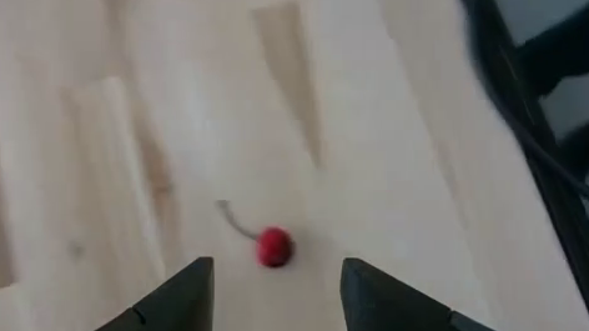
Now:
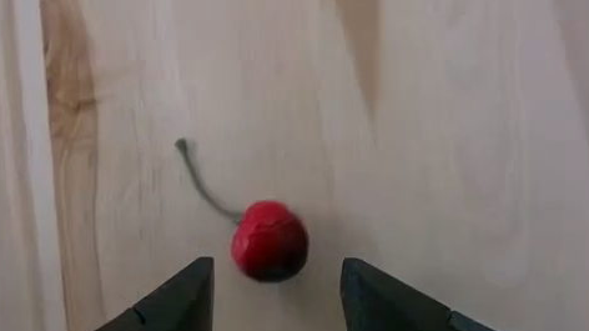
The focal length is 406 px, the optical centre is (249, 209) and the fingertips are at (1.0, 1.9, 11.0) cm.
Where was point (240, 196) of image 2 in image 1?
[256, 225]
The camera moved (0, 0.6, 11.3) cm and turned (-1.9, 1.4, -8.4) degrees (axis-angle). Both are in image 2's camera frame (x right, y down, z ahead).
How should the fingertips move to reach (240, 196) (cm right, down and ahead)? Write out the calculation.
In image 1: (256, 225)
Lens distortion: small
With the camera's turn undone = (256, 225) rotated by (1.9, -1.4, 8.4) degrees = (245, 212)
Parallax in y = 212 - 196 = 16 px
Pixels from centre = 212 - 209 = 3 px
Depth = (focal length * move down - pixels from centre * move ahead) / parallax = (406 * 0.6 - 3 * 11.3) / 16 = (243.6 - 33.9) / 16 = 209.7 / 16 = 13.1 cm
Right of the camera = (x - centre x) * depth / focal length = (240 - 249) * 13.1 / 406 = -0.3 cm
Down from the camera = (y - centre y) * depth / focal length = (196 - 209) * 13.1 / 406 = -0.4 cm
From the fingertips = (right, down, depth) - fingertips = (-0.3, -0.4, 13.1) - (1.0, 1.9, 11.0) = (-1.3, -2.3, 2.1) cm
Between the fingers? no
